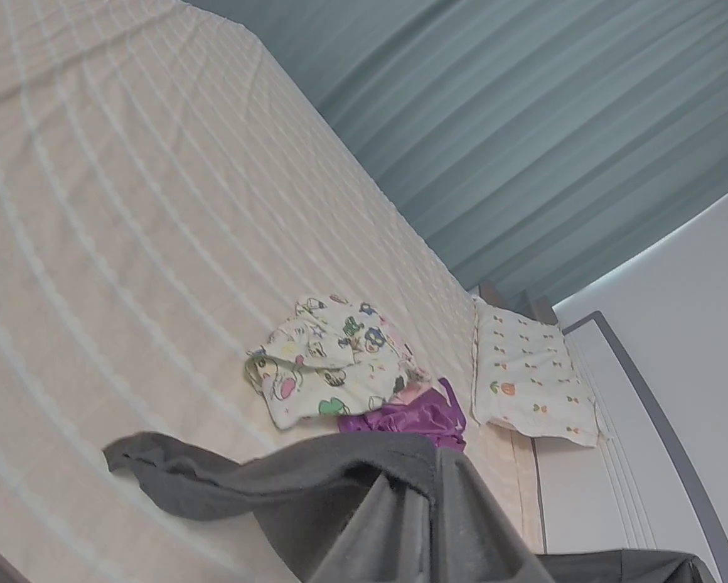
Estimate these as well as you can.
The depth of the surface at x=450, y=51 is 4.2 ft.
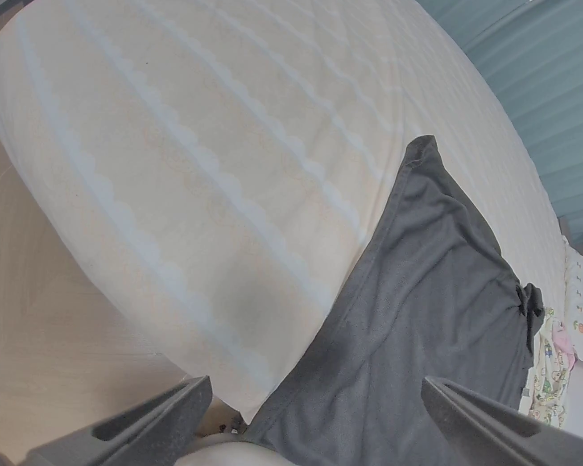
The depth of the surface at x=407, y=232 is 0.8 ft.
